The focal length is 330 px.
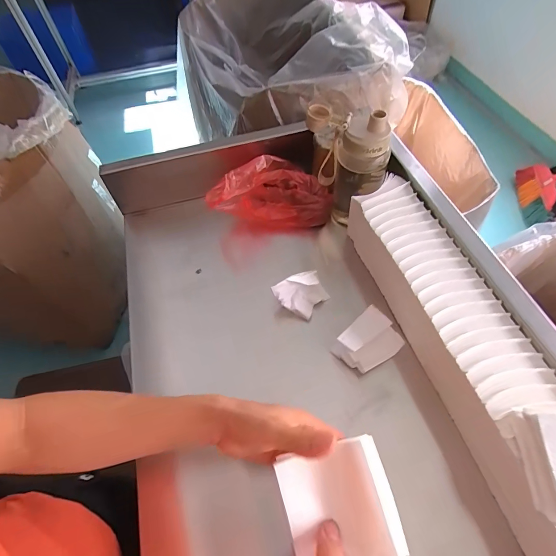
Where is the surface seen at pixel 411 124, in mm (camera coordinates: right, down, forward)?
(546, -628, 1366)

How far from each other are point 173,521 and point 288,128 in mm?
672

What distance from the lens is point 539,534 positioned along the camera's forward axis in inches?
14.16

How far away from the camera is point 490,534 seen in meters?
0.381

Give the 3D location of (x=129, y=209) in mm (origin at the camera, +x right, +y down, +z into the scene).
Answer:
(-295, -136, 666)

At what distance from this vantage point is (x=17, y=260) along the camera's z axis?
1.013 meters

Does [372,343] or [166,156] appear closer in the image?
[372,343]

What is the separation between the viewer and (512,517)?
0.377 metres

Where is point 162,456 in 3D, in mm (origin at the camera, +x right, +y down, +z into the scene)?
(-170, 264, 494)

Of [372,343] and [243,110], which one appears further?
[243,110]

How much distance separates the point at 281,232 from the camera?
24.82 inches

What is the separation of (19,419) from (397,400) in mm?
430

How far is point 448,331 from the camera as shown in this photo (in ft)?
1.345

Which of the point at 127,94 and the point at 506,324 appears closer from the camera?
the point at 506,324

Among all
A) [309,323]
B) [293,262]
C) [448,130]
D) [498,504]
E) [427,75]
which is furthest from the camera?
[427,75]

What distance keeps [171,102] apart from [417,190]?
2350 millimetres

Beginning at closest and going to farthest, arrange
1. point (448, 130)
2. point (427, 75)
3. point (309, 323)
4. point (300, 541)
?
1. point (300, 541)
2. point (309, 323)
3. point (448, 130)
4. point (427, 75)

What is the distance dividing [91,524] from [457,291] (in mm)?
519

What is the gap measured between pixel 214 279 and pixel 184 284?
0.052m

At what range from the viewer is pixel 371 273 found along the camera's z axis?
1.890 feet

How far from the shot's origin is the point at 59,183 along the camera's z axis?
3.205ft

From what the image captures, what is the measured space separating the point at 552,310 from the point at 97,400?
1014 millimetres

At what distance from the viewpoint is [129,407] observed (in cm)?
34.1
